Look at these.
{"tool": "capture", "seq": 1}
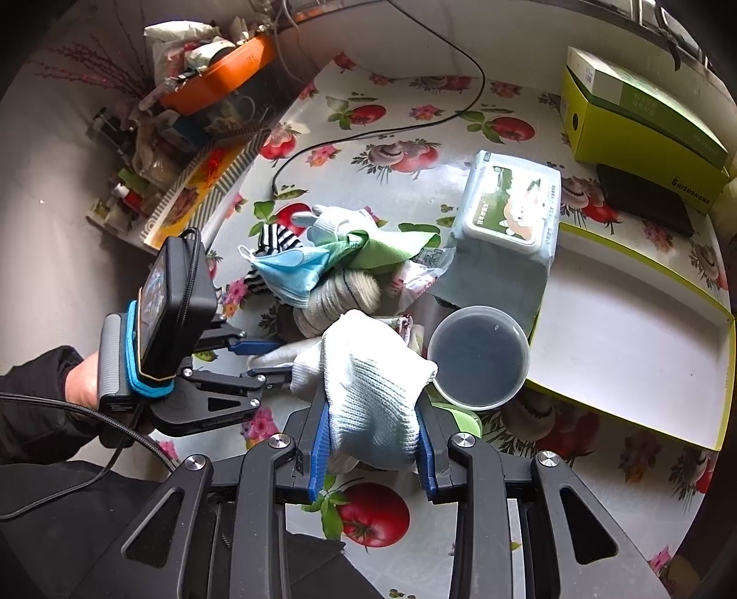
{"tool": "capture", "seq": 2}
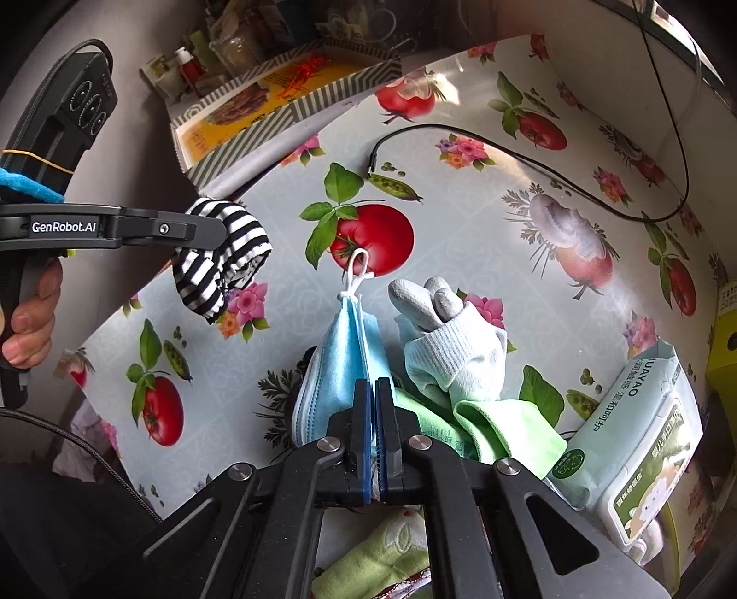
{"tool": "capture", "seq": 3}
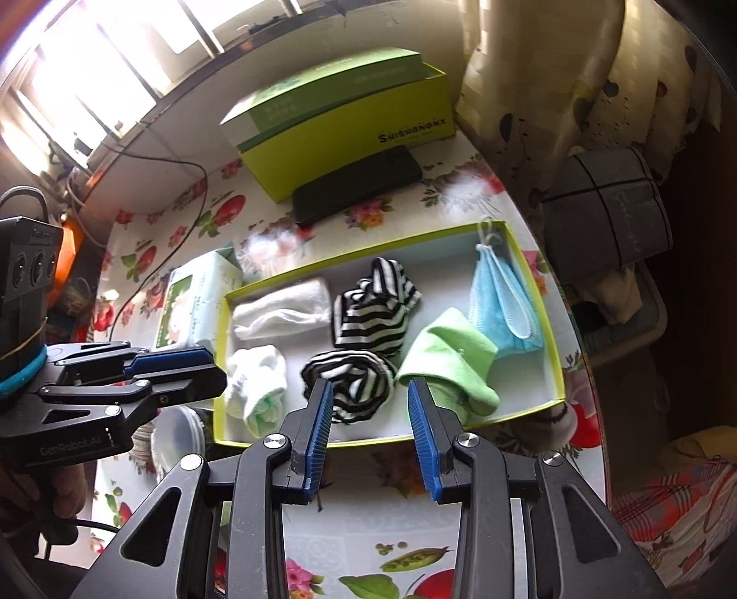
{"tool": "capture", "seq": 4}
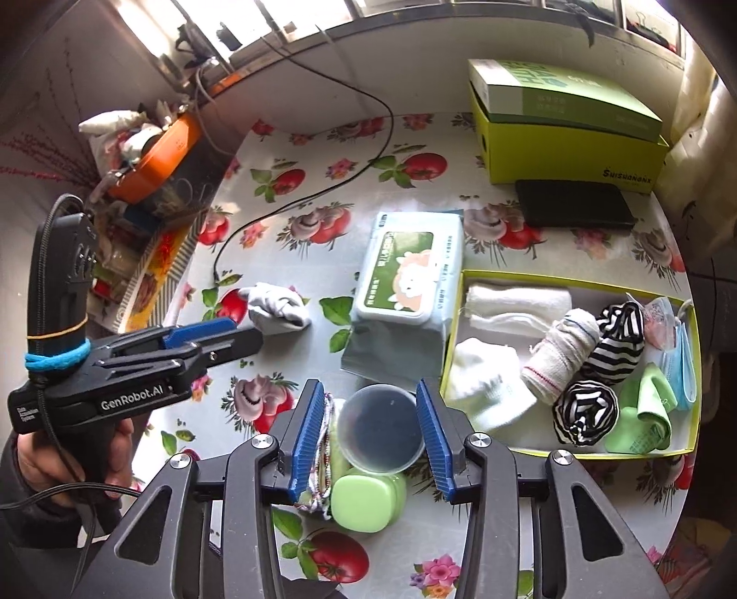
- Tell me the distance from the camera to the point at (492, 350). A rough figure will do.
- About 0.22 m.
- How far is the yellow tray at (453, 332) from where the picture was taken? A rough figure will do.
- About 0.24 m.
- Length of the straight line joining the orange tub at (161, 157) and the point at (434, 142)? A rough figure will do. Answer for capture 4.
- About 0.53 m.
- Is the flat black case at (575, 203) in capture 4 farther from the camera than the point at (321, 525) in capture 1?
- Yes.
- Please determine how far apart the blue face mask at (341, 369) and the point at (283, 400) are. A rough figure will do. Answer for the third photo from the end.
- About 0.08 m.
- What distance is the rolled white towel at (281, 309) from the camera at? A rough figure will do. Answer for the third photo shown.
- About 0.25 m.
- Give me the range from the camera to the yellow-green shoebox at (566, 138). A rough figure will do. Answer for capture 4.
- About 0.22 m.
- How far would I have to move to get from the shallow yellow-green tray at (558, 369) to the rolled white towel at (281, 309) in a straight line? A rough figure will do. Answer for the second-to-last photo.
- About 0.23 m.
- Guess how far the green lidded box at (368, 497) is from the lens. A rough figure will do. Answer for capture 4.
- About 0.18 m.
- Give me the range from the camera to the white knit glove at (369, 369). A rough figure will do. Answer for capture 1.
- About 0.11 m.
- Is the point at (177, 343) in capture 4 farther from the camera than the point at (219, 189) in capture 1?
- No.
